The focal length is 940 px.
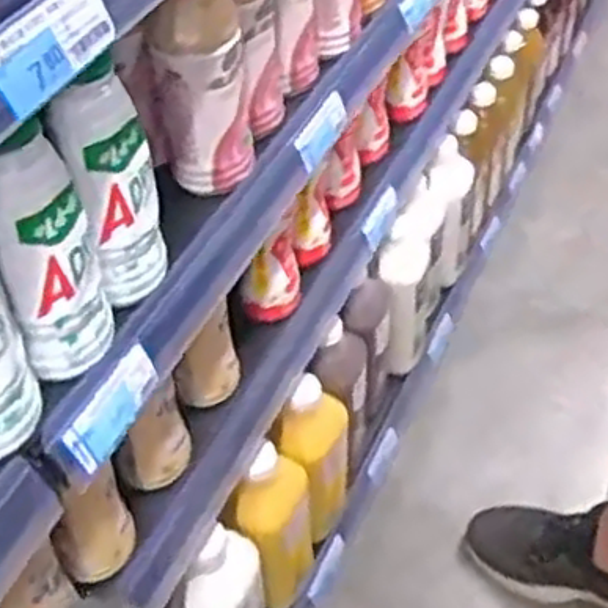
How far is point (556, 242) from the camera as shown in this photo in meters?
1.742

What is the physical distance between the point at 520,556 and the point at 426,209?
0.456 m

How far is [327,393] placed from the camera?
43.29 inches

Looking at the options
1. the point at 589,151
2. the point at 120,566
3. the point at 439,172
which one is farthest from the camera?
the point at 589,151

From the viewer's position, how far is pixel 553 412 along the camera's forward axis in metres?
1.527

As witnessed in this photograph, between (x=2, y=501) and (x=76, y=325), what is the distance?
0.108m

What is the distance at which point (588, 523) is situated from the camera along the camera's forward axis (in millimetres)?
1225

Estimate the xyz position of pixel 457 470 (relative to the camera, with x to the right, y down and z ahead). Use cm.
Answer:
(22.9, 24.0, 146.3)

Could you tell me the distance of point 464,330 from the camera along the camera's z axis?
65.44 inches

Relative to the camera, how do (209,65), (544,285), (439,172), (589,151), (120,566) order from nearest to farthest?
(209,65), (120,566), (439,172), (544,285), (589,151)

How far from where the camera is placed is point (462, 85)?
1.281 meters

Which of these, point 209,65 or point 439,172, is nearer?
point 209,65

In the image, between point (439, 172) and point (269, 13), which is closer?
point (269, 13)

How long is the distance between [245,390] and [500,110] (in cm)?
76.4

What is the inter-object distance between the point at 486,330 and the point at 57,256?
1215mm

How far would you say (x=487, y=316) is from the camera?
1.676 metres

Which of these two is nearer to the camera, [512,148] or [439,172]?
[439,172]

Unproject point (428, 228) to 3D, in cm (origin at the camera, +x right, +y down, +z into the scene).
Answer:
(17.0, -10.4, 128.9)

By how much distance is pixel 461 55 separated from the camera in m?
1.266

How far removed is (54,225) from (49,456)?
15.5 cm

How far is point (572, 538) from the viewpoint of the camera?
123.8cm

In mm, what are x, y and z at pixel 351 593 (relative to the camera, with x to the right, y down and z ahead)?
(62, 368, 1311)

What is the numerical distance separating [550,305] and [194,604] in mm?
894
